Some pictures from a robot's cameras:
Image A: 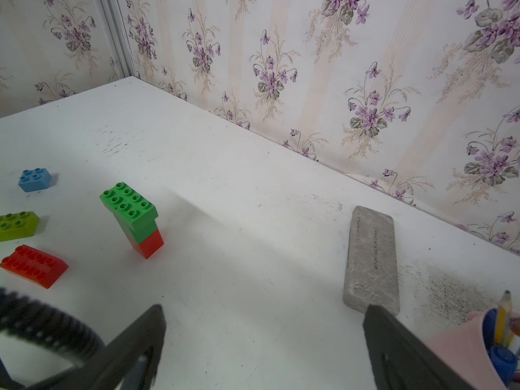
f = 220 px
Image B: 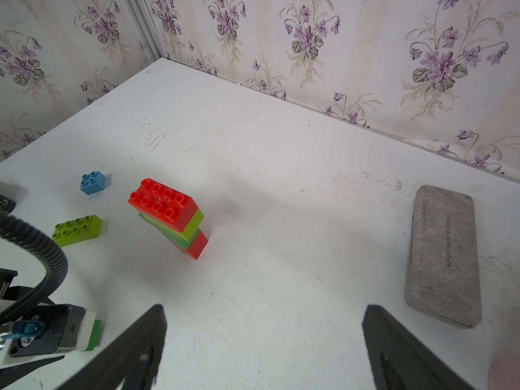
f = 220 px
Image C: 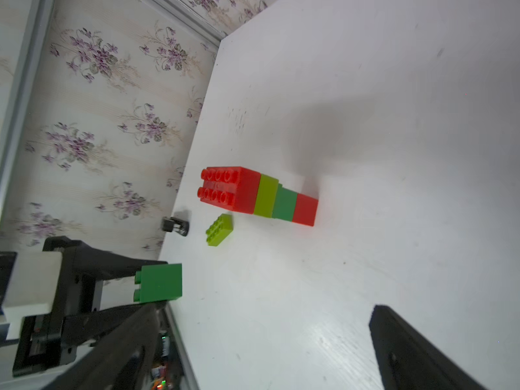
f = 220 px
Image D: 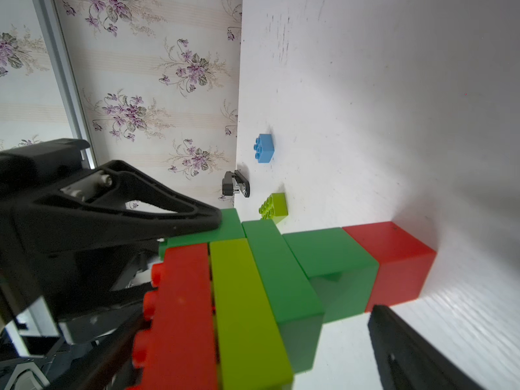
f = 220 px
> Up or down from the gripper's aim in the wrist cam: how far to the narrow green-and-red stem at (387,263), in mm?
Up 13 millimeters
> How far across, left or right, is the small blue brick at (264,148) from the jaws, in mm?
Right 2 millimeters
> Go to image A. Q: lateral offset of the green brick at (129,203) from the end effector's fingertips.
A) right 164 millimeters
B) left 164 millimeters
B)
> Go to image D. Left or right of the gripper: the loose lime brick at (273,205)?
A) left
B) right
B)
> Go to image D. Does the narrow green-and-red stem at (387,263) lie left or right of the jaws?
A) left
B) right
B)
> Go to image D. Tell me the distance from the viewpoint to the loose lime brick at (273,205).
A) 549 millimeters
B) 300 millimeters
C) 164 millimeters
B)
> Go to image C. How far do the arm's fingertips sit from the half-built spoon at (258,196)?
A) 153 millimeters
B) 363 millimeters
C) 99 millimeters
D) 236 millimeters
C)
